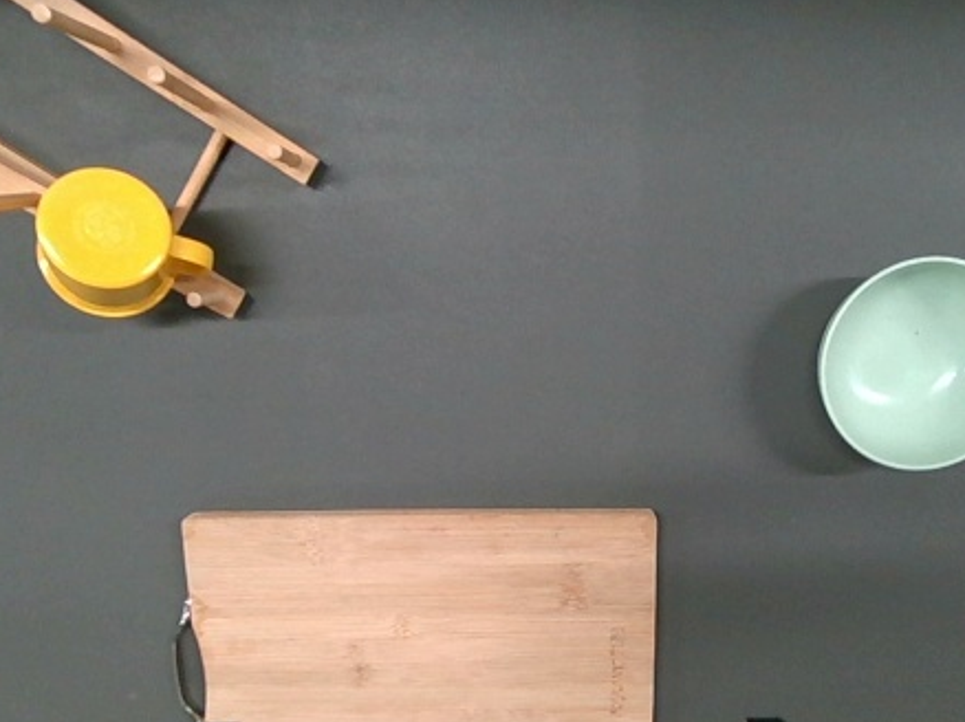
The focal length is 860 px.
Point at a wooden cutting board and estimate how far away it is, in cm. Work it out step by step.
Location: (408, 663)
Endpoints: (203, 664), (653, 664)
Size in pixels = 653 - 203 = 450 px
Actual size ≈ 32.5 cm
Depth = focal length * actual size / size in pixels = 860 * 32.5 / 450 = 62.1 cm
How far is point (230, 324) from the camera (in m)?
0.575
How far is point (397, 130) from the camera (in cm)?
55.0
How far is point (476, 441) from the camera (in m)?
0.595
